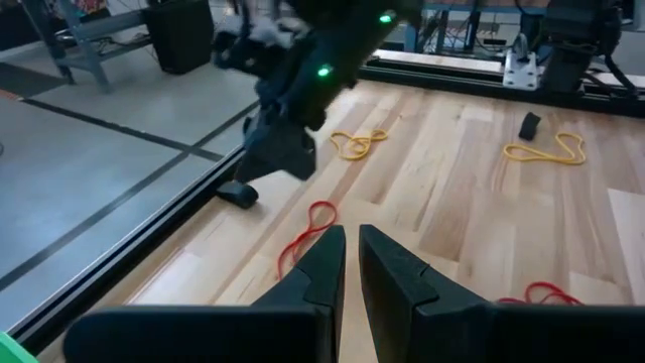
(1) Which way should you move, and how far in each direction, so you point directly at the black tabletop frame rail at 41,327?
1) right: 228 millimetres, up: 133 millimetres
2) right: 228 millimetres, down: 133 millimetres
3) left: 228 millimetres, up: 133 millimetres
4) left: 228 millimetres, down: 133 millimetres
Solution: 4)
(2) How far forward must the end effector still travel before its fingertips come level with the black tabletop frame rail at 41,327?
1) 99 millimetres
2) 153 millimetres
Solution: 1)
